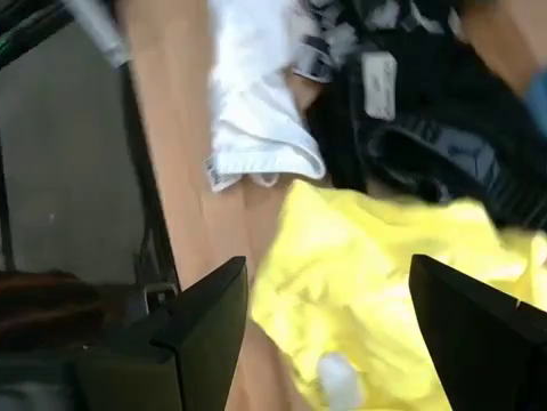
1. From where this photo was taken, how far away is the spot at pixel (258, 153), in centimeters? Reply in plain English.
About 37 cm.
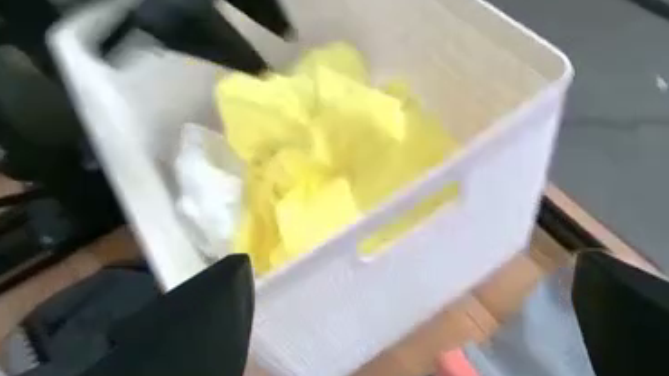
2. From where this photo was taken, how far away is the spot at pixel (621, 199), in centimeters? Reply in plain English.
About 154 cm.
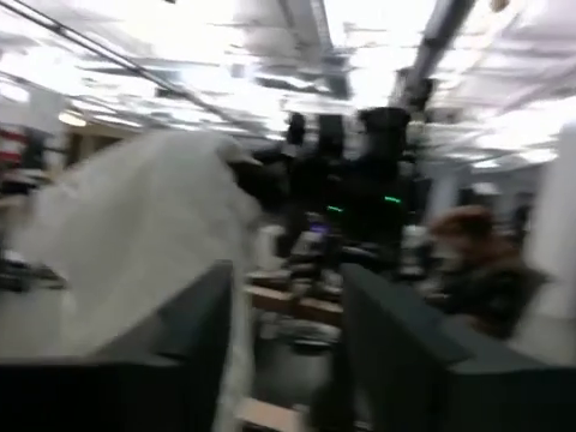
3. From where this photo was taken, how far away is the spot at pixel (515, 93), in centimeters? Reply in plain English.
About 475 cm.
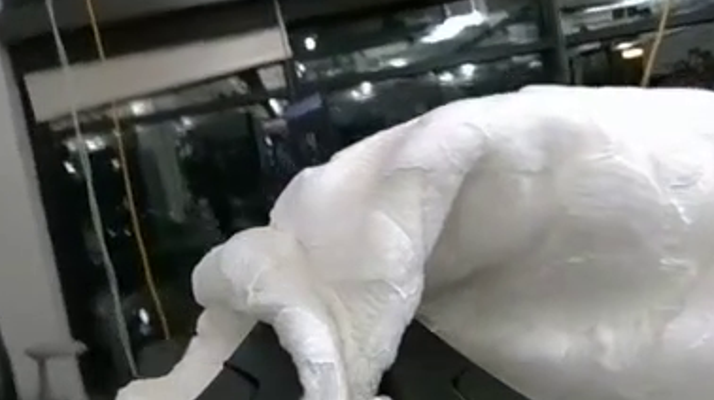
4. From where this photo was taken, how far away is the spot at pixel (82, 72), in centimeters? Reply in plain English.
About 352 cm.
